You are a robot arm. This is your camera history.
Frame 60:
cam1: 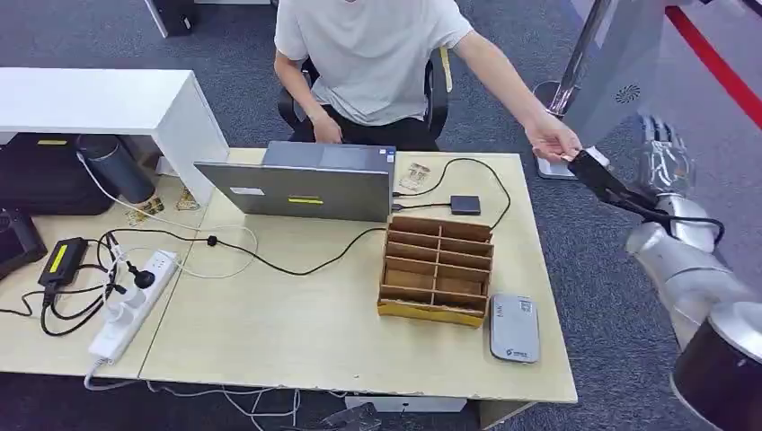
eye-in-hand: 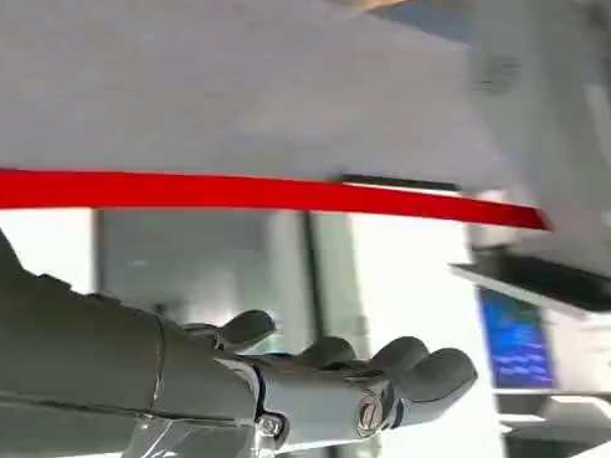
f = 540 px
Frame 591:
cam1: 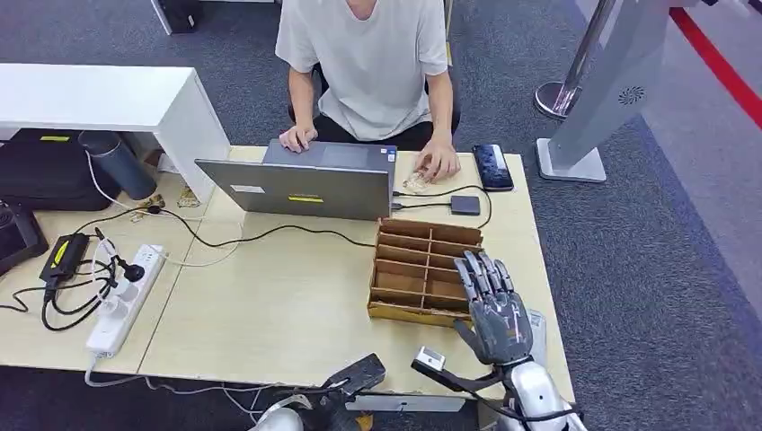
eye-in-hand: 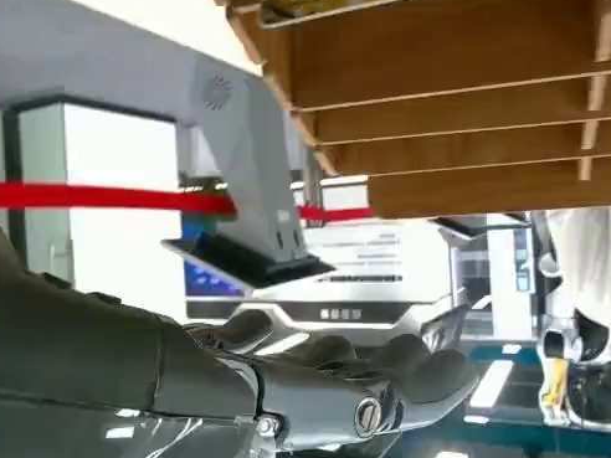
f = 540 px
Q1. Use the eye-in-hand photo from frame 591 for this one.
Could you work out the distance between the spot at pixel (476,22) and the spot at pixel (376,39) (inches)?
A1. 1.3 inches

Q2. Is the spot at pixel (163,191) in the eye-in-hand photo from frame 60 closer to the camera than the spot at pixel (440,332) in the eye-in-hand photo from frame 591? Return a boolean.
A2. true

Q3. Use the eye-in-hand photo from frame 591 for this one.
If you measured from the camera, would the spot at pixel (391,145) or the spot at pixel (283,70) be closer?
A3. the spot at pixel (283,70)

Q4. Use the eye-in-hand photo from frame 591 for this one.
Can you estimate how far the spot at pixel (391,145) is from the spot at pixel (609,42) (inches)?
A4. 3.7 inches

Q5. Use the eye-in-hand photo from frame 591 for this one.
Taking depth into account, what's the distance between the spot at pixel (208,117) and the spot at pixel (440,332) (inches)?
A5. 170.4 inches

